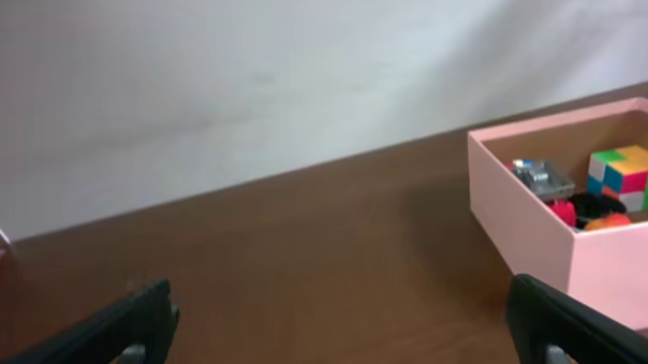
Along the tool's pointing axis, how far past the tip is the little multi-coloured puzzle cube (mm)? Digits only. 238
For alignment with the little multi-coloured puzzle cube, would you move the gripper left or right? right
